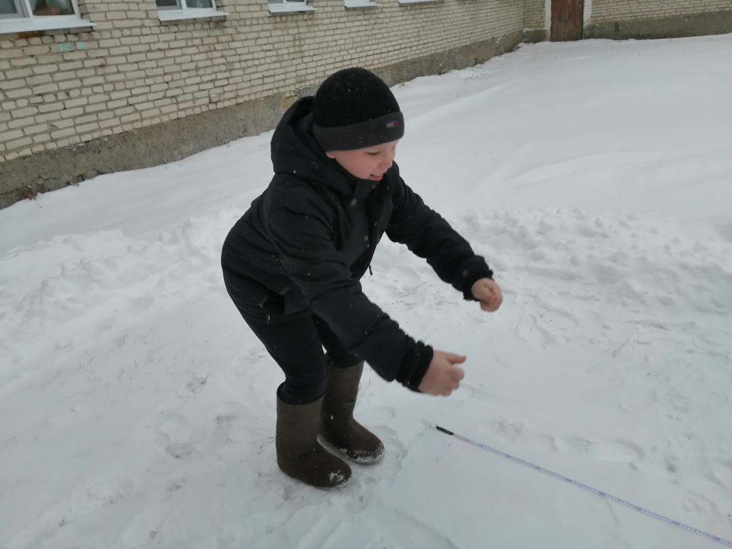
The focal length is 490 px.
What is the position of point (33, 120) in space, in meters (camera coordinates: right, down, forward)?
(-3.73, -1.73, 5.52)

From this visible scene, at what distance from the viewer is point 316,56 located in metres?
9.16

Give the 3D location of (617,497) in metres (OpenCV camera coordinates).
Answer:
(0.96, 0.85, 1.87)

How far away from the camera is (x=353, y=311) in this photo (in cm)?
138

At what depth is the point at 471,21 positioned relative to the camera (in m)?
14.1

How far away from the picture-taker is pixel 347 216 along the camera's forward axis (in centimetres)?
155

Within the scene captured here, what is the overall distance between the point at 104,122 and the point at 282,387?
5.61 metres

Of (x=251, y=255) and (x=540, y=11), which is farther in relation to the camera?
(x=540, y=11)

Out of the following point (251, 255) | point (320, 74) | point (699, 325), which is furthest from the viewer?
point (320, 74)

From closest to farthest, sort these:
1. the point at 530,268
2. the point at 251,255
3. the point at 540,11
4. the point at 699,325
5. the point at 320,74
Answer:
the point at 251,255
the point at 699,325
the point at 530,268
the point at 320,74
the point at 540,11

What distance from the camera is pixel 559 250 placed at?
139 inches

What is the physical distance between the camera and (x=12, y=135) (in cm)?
537

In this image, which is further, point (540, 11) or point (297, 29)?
point (540, 11)

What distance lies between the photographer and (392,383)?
267 centimetres

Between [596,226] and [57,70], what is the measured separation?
234 inches

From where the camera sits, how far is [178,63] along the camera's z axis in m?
6.86

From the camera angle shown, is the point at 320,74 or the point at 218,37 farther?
the point at 320,74

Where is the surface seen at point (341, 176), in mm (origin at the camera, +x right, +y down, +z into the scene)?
(-73, -298, 1489)

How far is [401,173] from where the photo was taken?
5312 mm

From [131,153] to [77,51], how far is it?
1292 mm

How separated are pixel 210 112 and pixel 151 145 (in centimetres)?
114

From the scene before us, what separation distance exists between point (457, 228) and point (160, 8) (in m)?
5.54

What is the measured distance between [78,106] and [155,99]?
1044 millimetres
